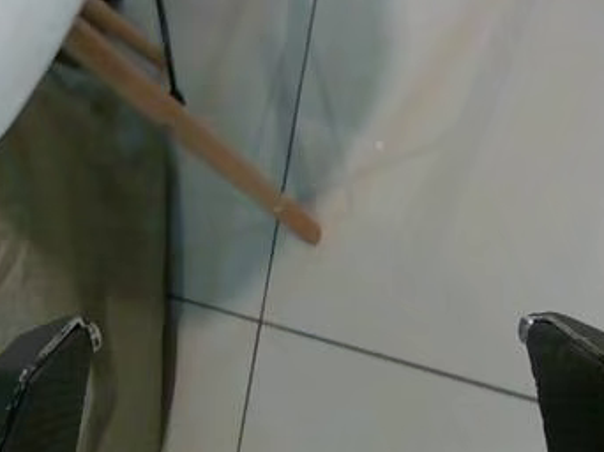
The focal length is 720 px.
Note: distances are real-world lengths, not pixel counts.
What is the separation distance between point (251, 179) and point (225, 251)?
0.211m

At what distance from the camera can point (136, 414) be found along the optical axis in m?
0.790

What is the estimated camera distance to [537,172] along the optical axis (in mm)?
581

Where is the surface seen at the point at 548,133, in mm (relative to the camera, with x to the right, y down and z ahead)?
(195, -73, 581)

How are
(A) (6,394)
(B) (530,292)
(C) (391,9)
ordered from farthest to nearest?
(C) (391,9)
(B) (530,292)
(A) (6,394)

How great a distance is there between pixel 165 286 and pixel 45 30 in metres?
0.502

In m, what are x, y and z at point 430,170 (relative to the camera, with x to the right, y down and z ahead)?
(0.115, -0.049, 0.654)

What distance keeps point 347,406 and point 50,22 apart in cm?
44.9

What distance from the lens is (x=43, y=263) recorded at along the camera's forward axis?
67.4 cm

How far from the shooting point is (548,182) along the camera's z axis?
1.880ft

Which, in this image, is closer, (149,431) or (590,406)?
(590,406)

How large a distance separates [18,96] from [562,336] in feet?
1.226

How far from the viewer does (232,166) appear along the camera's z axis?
2.000 feet

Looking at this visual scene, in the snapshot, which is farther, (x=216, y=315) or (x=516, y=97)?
(x=216, y=315)

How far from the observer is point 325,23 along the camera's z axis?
773 millimetres

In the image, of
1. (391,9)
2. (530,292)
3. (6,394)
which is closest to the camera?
(6,394)

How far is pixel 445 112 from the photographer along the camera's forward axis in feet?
2.145

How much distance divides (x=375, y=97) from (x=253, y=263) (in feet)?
0.730

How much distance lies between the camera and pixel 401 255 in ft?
2.169

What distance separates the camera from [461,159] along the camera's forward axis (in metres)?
0.633

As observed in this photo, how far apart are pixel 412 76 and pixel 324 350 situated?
0.279 meters

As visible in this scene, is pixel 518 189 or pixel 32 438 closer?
pixel 32 438

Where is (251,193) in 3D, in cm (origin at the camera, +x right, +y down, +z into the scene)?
(-4.5, -2.9, 64.2)
